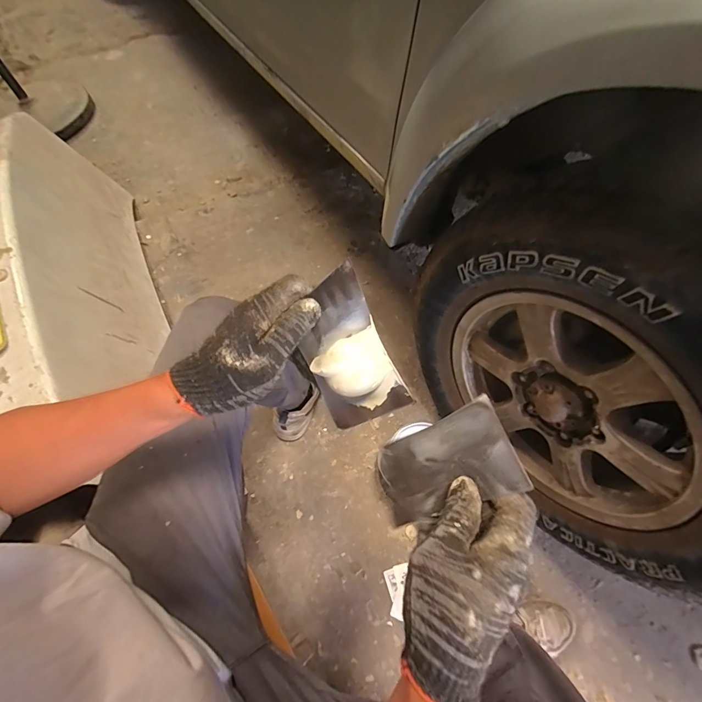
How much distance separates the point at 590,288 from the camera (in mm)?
437

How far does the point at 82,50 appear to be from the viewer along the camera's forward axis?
1.29 m

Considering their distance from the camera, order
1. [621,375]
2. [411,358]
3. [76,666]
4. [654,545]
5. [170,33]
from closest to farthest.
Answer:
[76,666], [621,375], [654,545], [411,358], [170,33]

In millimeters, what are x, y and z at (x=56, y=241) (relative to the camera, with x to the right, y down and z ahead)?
(-543, -201, 685)

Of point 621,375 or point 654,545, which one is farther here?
point 654,545

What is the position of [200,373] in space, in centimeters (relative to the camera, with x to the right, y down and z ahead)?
(-11.3, 1.7, 28.0)

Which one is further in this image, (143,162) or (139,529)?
(143,162)

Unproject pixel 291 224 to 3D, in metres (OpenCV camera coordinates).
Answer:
(-0.195, -0.415, 1.219)

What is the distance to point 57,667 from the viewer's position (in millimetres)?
258

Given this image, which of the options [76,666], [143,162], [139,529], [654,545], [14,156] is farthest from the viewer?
[143,162]

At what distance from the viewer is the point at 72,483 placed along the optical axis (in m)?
0.31

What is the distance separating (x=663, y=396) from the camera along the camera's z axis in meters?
0.46

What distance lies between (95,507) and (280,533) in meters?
0.44

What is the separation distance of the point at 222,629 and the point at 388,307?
0.86 meters

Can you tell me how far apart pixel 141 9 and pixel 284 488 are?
175.3 cm

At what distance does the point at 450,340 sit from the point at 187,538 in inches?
21.77

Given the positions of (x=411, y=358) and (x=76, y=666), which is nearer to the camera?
(x=76, y=666)

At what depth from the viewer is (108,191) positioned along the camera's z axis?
1.04m

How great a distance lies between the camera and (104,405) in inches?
11.54

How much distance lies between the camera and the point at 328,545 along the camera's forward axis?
0.79 m

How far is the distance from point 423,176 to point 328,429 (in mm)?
599

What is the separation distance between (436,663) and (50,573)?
30.2cm

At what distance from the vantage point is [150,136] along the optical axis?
1268mm
